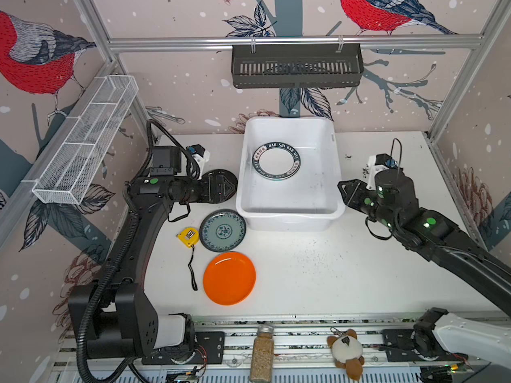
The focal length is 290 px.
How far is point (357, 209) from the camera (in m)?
0.684
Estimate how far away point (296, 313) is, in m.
0.813
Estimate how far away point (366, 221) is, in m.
0.673
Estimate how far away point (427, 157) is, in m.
1.174
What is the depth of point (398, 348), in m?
0.741
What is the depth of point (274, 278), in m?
0.860
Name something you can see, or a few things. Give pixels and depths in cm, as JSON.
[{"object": "orange plastic plate", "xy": [229, 279], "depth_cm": 84.8}, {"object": "brown plush toy", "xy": [347, 349], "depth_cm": 71.7}, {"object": "glass spice jar", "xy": [264, 340], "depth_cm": 71.9}]
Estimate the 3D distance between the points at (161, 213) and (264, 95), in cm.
70.4
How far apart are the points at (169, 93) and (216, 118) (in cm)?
20.4
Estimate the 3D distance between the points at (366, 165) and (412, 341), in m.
0.587
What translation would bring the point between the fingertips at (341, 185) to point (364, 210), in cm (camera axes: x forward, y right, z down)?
-9.3, 3.1, 5.0
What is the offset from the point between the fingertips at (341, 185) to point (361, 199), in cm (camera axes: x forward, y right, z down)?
-10.6, 2.2, 2.3
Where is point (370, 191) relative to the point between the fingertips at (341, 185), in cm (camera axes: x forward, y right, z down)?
-10.2, 4.3, 0.5
